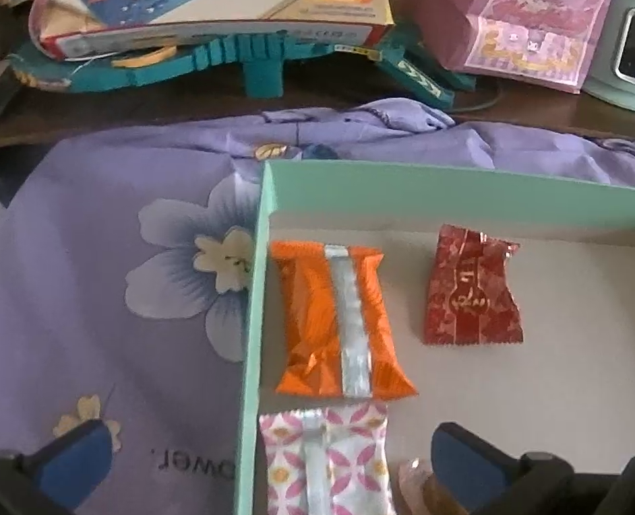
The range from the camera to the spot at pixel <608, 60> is 51 cm.
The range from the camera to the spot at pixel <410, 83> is 46 cm.
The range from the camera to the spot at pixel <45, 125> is 44 cm.
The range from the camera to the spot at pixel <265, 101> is 46 cm.
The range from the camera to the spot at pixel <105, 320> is 28 cm.
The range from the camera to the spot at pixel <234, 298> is 30 cm.
